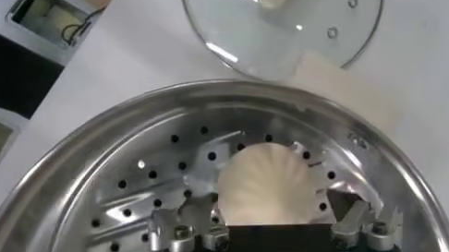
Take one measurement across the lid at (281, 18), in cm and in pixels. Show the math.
Actual size ~ 26.3 cm
Edges: (189, 18), (378, 18)
Apparent size = 378 - 189 = 189 px
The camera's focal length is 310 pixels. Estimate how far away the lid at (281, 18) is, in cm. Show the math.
Depth = focal length * actual size / apparent size = 310 * 26.3 / 189 = 43.1 cm
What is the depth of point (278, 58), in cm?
41.5
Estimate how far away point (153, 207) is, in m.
0.248
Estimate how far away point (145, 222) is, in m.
0.247
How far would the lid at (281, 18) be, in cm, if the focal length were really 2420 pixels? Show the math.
Depth = focal length * actual size / apparent size = 2420 * 26.3 / 189 = 336.8 cm
